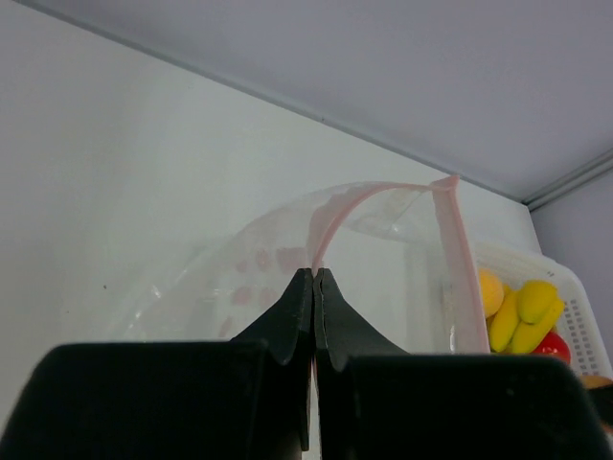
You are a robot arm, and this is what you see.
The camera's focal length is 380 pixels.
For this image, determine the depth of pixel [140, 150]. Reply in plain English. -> The camera is 489 mm from pixel [140, 150].
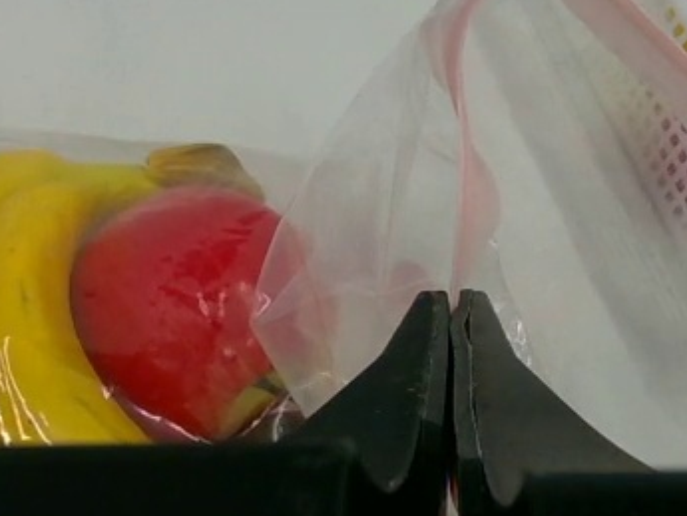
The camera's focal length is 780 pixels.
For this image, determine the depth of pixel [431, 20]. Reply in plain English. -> The camera is 436 mm from pixel [431, 20].
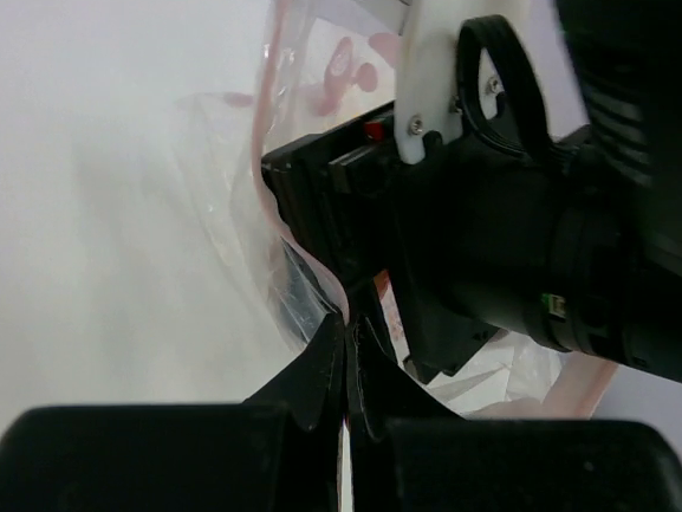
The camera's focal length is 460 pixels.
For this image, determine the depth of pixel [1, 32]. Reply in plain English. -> The camera is 383 mm from pixel [1, 32].
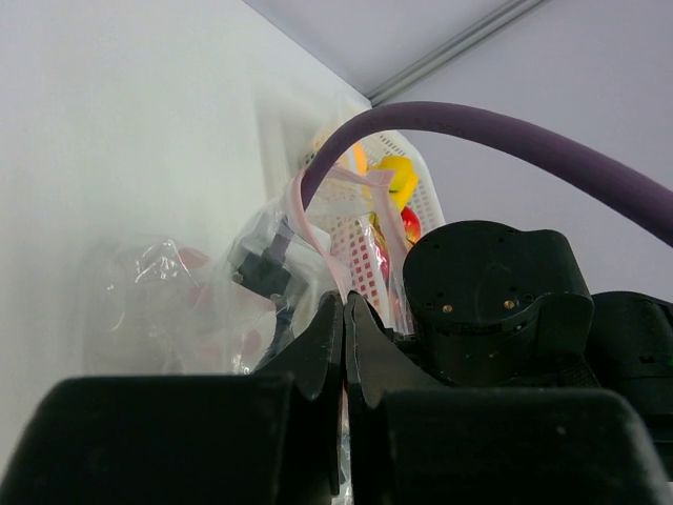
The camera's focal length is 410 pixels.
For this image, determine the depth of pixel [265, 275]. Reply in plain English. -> The camera is 191 mm from pixel [265, 275].
